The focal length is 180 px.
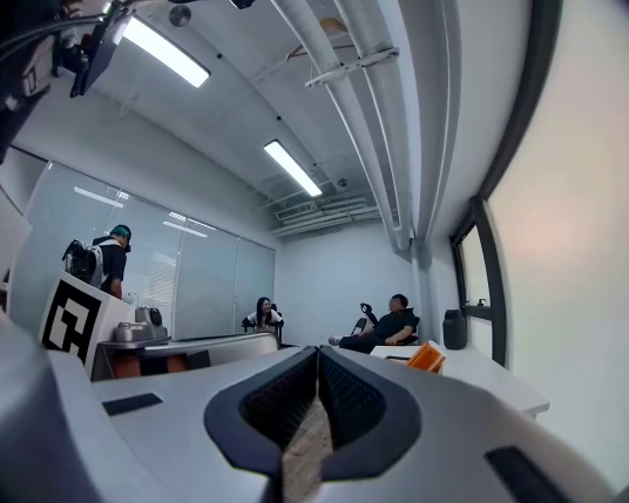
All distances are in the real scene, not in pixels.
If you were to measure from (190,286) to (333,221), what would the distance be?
2.91 meters

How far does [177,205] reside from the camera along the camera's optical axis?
7.944ft

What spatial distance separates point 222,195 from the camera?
3204 mm

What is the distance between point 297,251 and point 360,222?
5.405ft

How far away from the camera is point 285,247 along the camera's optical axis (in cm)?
446.3

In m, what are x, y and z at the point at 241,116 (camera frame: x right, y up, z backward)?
(-1.039, 1.904, -2.070)

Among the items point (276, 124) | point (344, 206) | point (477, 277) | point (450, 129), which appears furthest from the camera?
point (344, 206)

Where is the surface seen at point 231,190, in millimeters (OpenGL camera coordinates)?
(-1720, 1277, -3421)

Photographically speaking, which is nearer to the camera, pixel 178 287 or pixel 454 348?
pixel 454 348

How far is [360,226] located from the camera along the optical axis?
3.71m

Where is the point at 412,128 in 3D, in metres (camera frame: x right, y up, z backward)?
(0.674, 0.874, -1.002)

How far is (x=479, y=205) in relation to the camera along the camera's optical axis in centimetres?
103.5

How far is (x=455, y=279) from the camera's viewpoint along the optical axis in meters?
1.75

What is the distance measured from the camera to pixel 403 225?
83.32 inches

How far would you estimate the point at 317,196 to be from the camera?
381.6cm

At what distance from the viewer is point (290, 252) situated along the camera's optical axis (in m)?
4.35

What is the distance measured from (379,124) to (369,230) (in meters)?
2.09

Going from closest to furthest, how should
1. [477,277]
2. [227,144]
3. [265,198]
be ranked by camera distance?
1. [477,277]
2. [227,144]
3. [265,198]

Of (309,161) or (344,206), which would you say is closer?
(309,161)

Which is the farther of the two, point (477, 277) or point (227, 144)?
point (227, 144)

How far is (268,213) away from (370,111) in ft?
10.57

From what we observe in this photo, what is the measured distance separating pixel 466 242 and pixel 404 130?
1396mm

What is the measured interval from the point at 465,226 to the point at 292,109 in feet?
7.69
